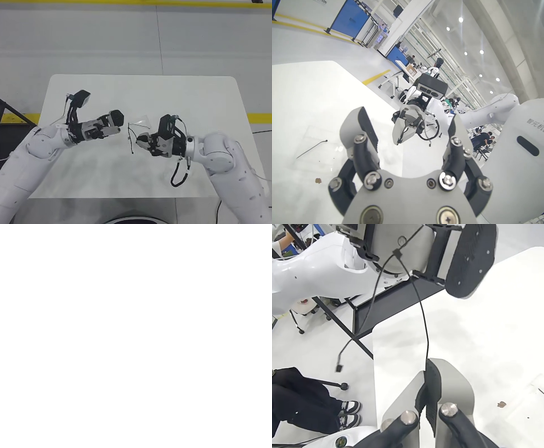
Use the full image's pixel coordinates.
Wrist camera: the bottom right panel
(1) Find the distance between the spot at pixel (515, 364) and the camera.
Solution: Approximately 296 mm.
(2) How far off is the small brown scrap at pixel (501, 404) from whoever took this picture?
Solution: Approximately 262 mm.
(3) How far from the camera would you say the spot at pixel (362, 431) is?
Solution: Approximately 614 mm.
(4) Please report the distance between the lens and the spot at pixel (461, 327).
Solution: Approximately 416 mm.
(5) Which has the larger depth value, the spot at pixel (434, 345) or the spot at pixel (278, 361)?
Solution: The spot at pixel (278, 361).
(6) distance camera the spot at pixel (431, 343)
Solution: Approximately 422 mm.
